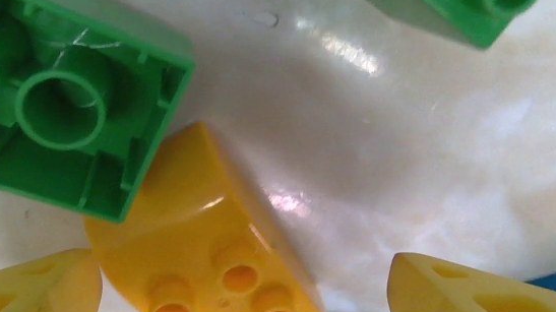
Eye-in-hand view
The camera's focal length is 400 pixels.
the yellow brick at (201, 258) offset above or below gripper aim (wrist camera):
up by 1.2 cm
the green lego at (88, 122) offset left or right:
left by 2.6 cm
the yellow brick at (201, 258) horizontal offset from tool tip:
left by 0.9 cm
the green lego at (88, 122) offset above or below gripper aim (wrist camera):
up by 4.4 cm
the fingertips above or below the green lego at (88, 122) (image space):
below
